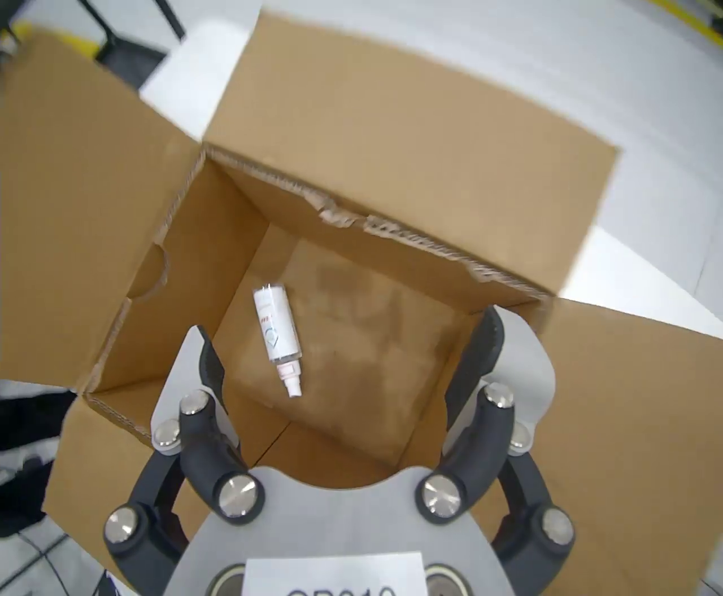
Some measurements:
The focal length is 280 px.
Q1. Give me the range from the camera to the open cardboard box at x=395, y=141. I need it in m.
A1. 0.205 m

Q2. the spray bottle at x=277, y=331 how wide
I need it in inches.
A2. 1.5 in

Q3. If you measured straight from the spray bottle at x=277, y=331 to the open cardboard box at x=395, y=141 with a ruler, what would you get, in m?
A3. 0.229 m

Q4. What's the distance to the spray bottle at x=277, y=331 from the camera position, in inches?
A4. 12.4 in

